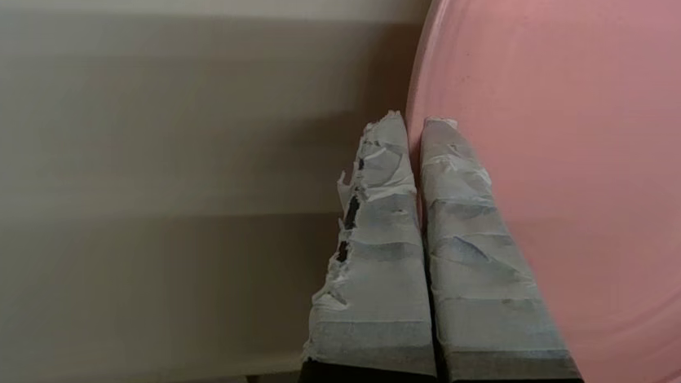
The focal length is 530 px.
What's the distance to the plate at (645,112) from the camera position? Use metres. -> 0.184 m
What depth would a depth sensor at the camera report for pixel (42,180)? Use metres. -> 0.161 m
Pixel (88,40) closer than 0.063 m to the lens? -> no
